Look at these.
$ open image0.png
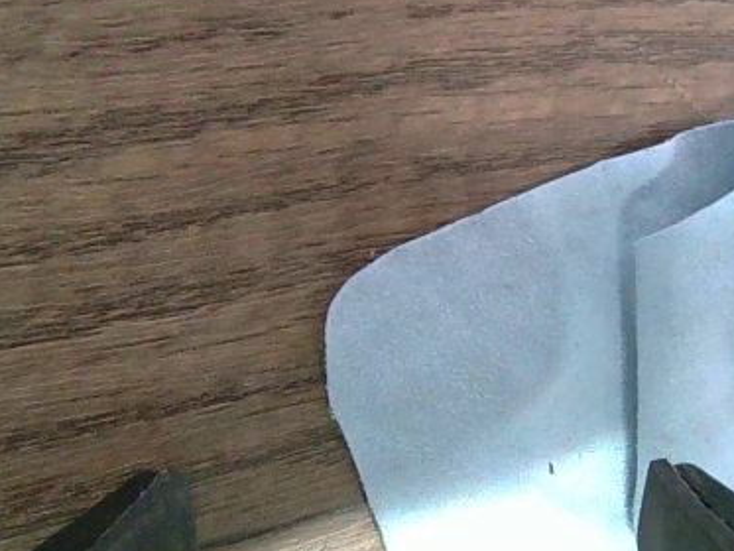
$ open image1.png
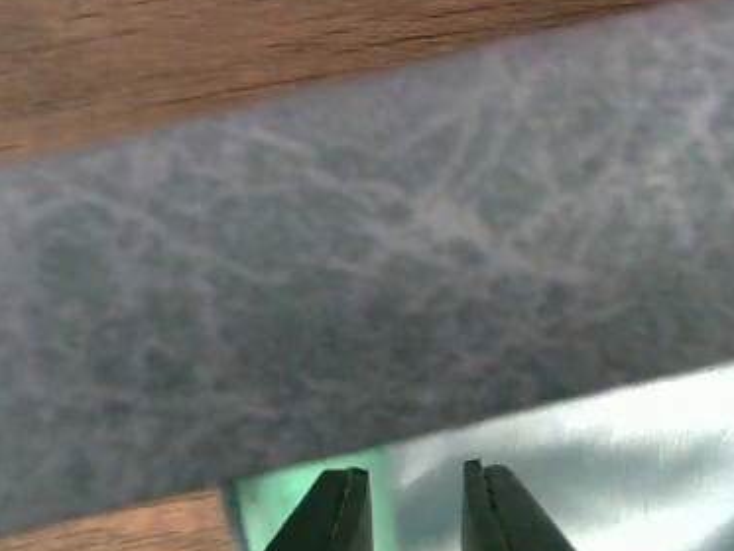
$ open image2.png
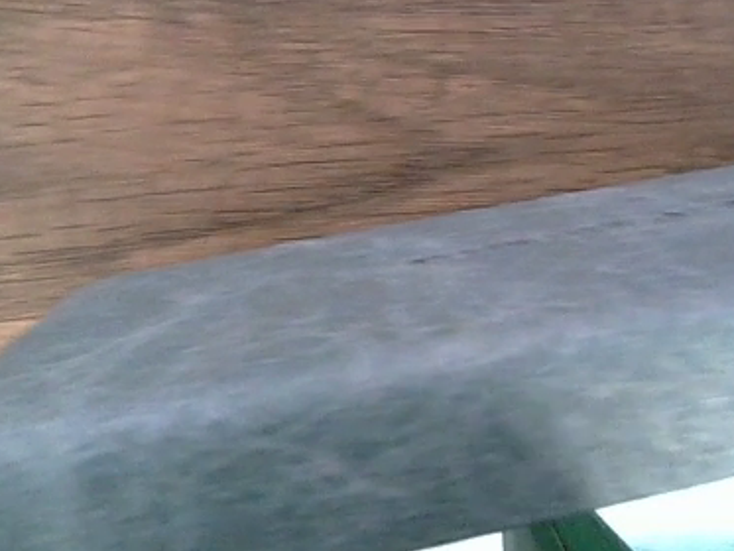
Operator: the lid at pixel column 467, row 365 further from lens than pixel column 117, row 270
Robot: Nope.
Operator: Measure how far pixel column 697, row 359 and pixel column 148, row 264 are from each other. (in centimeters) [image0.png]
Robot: 8.3 cm.
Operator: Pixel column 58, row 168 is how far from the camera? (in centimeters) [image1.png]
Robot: 11.4 cm.
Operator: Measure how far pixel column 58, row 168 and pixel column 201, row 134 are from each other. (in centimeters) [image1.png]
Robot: 2.2 cm.
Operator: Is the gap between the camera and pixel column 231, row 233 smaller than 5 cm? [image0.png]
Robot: Nope.
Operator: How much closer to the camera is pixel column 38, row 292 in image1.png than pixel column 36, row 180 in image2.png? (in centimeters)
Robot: 2.8 cm.
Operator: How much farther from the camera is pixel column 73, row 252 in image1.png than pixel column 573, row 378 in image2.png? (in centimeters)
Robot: 4.6 cm.
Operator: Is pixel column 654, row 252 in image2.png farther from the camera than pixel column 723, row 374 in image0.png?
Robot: Nope.
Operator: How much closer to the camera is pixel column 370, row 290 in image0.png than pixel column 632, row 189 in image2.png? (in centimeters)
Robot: 2.1 cm.
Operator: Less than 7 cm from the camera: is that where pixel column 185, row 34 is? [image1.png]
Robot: Nope.
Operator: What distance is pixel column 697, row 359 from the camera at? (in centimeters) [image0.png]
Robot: 11.9 cm.
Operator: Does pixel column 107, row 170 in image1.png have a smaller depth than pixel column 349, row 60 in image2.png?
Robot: Yep.
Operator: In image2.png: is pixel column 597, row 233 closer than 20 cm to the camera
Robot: Yep.
